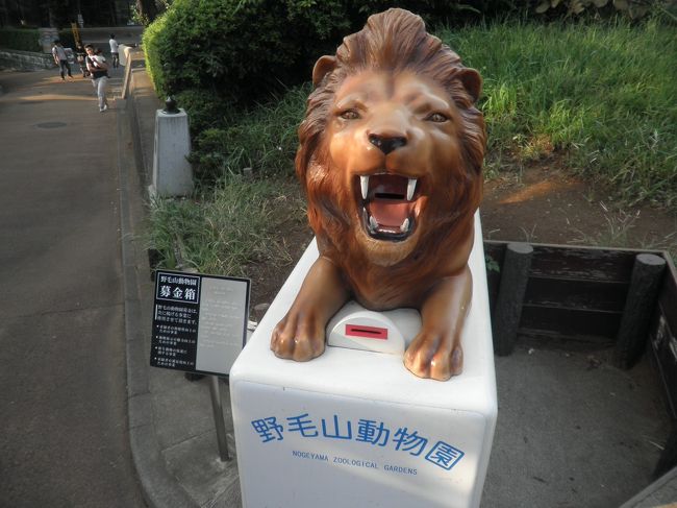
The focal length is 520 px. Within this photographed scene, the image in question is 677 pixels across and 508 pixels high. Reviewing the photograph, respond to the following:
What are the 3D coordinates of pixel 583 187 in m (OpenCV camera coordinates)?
(2.03, -0.55, 4.28)

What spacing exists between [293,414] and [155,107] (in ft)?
26.5

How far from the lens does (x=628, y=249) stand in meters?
3.16

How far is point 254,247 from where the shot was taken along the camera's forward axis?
398cm

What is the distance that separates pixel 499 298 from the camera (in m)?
3.34

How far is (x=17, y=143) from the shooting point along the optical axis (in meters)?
9.38

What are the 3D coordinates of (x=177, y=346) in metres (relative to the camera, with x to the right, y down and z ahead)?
(-0.70, 0.40, 2.26)

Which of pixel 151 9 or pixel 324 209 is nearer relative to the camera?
pixel 324 209

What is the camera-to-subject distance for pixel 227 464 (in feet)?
8.61

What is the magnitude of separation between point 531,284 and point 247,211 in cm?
230

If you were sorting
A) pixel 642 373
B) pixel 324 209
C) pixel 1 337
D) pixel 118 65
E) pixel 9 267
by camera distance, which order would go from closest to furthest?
pixel 324 209
pixel 642 373
pixel 1 337
pixel 9 267
pixel 118 65

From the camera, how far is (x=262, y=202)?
463cm

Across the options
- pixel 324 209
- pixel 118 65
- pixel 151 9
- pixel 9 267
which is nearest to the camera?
pixel 324 209

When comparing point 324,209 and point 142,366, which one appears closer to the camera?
point 324,209

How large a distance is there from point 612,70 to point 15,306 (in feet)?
18.8

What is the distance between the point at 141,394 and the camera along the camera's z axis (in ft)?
10.6

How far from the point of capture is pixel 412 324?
1.92m

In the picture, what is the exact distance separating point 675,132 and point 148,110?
24.7 ft

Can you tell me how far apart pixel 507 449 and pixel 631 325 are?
1.16 meters

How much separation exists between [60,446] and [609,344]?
345 cm

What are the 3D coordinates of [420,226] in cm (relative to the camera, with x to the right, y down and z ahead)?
(26, -8, 162)

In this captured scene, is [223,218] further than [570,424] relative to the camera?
Yes

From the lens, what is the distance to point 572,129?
4465 mm
